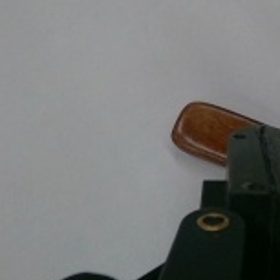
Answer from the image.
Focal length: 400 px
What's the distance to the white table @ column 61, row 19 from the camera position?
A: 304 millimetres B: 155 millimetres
B
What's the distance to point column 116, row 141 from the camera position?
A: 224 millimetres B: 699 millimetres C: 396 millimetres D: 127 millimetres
D
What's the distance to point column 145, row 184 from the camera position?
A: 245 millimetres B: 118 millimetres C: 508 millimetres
B
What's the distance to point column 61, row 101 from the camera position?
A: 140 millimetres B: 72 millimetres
A
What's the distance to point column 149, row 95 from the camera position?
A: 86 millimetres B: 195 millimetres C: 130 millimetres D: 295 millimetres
C
